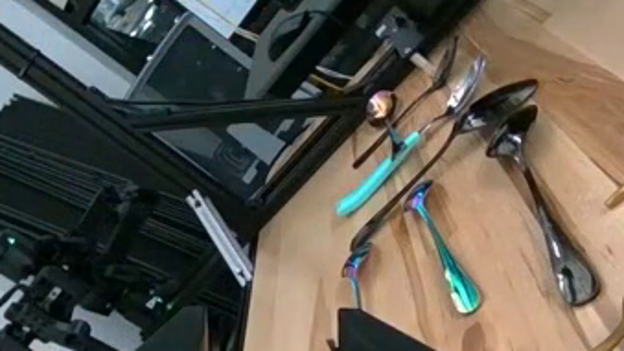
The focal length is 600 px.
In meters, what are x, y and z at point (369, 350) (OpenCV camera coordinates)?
(0.008, 0.025, 0.086)

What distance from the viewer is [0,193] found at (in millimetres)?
2915

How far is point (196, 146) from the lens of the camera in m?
2.216

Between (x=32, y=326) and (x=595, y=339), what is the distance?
0.666m

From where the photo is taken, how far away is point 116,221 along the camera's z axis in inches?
40.68

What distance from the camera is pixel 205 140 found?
221.1cm

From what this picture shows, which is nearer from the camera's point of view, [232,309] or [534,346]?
[534,346]

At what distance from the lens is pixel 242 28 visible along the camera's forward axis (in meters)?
3.413

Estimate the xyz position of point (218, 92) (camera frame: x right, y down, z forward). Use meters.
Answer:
(-0.347, -0.301, 2.187)

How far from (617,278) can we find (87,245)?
0.752m

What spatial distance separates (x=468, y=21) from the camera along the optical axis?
0.696 m

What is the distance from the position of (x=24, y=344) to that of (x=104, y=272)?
17.0 cm

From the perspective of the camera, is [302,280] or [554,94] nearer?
[554,94]

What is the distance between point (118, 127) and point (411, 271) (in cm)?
46.5

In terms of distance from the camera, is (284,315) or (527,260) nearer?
(527,260)

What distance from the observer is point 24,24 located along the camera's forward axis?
352.7cm

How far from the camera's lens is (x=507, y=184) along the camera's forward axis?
43.6cm

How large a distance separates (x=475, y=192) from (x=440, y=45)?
30.3 centimetres

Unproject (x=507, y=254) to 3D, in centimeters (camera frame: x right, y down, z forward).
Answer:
(11.8, 5.0, 38.6)

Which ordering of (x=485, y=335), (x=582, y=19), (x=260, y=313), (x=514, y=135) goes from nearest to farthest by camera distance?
(x=485, y=335), (x=514, y=135), (x=582, y=19), (x=260, y=313)

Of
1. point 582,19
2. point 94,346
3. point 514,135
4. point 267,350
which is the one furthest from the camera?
point 94,346

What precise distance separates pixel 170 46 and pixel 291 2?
5.381 feet

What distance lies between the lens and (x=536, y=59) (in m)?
0.516
